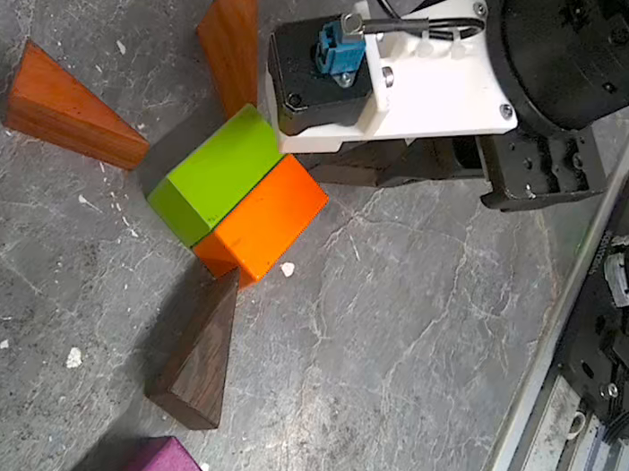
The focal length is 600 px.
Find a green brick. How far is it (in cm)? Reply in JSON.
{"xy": [207, 185], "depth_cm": 26.5}
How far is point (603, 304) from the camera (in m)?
0.40
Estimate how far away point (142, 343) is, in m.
0.26
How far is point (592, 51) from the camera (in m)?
0.20
